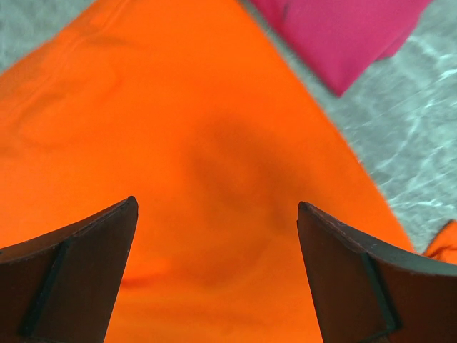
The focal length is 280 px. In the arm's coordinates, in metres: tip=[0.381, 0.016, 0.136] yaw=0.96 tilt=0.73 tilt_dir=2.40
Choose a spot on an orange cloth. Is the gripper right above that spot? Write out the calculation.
Orange cloth: at (164, 103)
Going straight down, the gripper lands at: (207, 172)
Offset right in the image ≈ -0.038 m
Offset up in the image ≈ 0.063 m
Image right, in the arm's axes = (cos(yaw), sin(yaw)) = (cos(0.96), sin(0.96)) = (0.574, 0.819)
Image up, in the arm's axes = (-sin(yaw), cos(yaw)) = (-0.819, 0.574)
Move = offset right × image right + offset up × image up = -0.038 × (0.574, 0.819) + 0.063 × (-0.819, 0.574) = (-0.073, 0.005) m
Target = tip + move = (0.381, 0.016) + (-0.073, 0.005) = (0.308, 0.021) m
Distance to move = √((-0.073)² + 0.005²) = 0.073 m
Lined up (within 0.02 m)? 0.073 ≥ 0.02, so no
